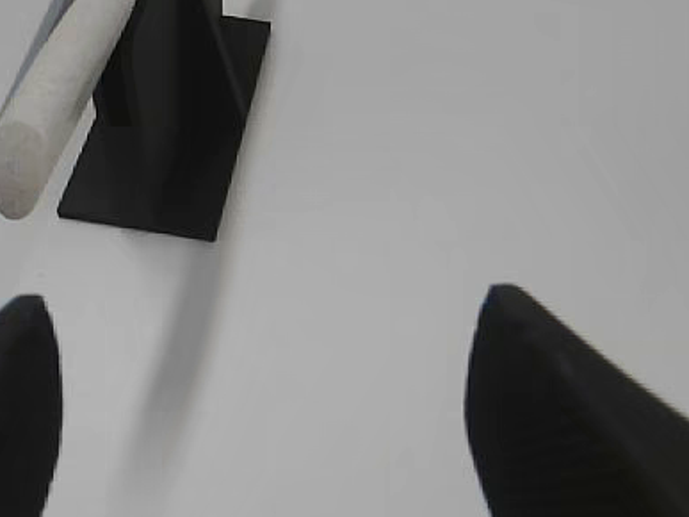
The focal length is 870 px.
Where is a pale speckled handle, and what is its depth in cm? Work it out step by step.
Location: (40, 118)
Opposite edges: (39, 55), (95, 84)
Size in the image = √((95 - 39)² + (84 - 55)²) = 63 px
True size ≈ 2.0 cm
Distance = focal length × true size / size in the image = 870 × 2.0 / 63 = 27.6 cm
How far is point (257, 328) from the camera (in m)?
0.389
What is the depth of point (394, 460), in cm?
35.5
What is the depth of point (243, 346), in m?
0.383
